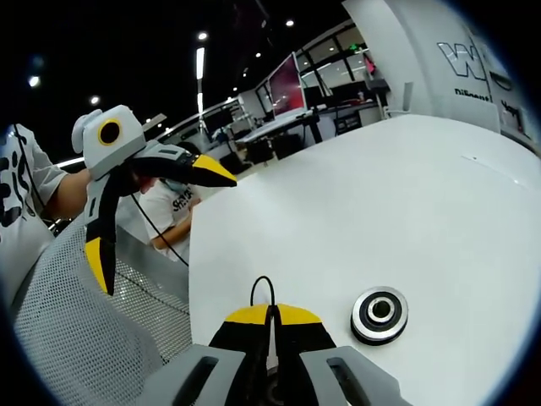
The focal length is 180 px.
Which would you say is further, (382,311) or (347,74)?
(347,74)

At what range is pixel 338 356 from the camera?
0.153ft

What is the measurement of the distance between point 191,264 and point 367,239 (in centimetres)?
24.4

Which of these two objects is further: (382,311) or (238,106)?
(238,106)

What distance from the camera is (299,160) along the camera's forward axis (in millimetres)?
485

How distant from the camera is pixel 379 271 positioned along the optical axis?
0.136 m

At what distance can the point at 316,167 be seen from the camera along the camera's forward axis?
1.310 feet

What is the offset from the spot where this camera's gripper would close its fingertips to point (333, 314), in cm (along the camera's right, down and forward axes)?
(4.5, 1.7, -0.4)

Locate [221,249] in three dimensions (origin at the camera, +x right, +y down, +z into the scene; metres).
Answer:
(-0.074, 0.050, 0.254)

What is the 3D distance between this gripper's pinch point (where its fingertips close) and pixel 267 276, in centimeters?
5.8

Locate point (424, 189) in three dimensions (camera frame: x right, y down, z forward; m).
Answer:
(0.225, -0.038, 0.191)

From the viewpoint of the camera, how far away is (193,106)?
351.2cm

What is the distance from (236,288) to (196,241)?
0.162 meters

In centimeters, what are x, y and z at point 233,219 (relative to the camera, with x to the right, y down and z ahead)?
(-7.0, 0.7, 32.3)

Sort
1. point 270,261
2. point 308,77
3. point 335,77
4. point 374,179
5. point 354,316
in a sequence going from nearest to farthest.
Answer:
point 354,316 < point 270,261 < point 374,179 < point 335,77 < point 308,77

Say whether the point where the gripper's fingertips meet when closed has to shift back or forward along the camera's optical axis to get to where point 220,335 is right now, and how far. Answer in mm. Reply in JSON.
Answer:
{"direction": "back", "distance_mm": 61}

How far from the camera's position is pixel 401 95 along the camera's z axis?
1.258m

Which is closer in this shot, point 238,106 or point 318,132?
point 318,132

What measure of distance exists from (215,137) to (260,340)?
3.512 meters

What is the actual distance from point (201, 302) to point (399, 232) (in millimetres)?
235

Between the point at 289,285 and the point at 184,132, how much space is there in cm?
483.2

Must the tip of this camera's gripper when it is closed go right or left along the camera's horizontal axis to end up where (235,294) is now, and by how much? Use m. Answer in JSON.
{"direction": "left", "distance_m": 0.043}

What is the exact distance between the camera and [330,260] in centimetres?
17.0

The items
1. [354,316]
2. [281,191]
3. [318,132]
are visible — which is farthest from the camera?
[318,132]

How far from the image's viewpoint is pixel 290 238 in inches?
8.72

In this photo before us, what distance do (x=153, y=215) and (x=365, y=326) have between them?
889 mm

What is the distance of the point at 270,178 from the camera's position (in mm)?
442
